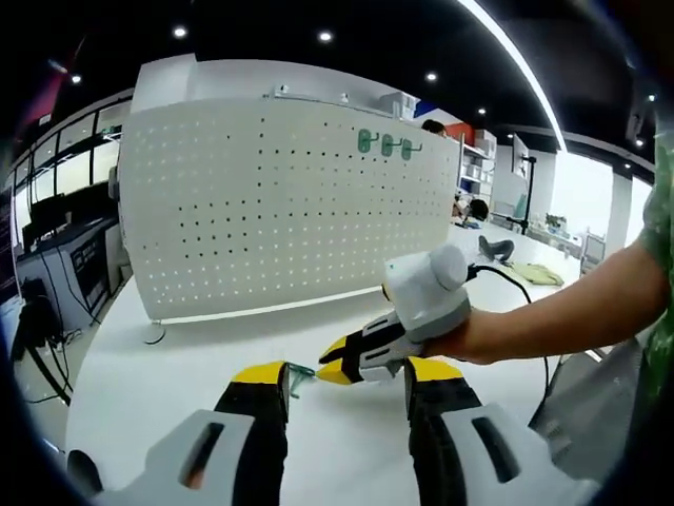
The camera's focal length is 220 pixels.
So which is further, the spot at pixel <338, 260> or the spot at pixel <200, 227>?
Answer: The spot at pixel <338, 260>.
Estimate how far the spot at pixel <338, 260> lies from the spot at pixel <277, 89> in the physical scene.
Answer: About 215.3 centimeters.
How far into the scene is the spot at pixel <277, 89>, counting from the camera?
Answer: About 164.9 centimeters.
camera-to-spot at pixel <184, 115> minus camera-to-spot at pixel <422, 346>?
Answer: About 3.0 centimeters.
quick q: the spot at pixel <252, 254> under 20 centimeters from the cam?
Answer: No.
Let me know the depth of the spot at pixel <349, 219>.
Answer: About 40.9 centimeters.
Length of the straight line joining the spot at pixel <349, 219> and the spot at pixel <422, 346>?
Answer: About 27.8 centimeters.
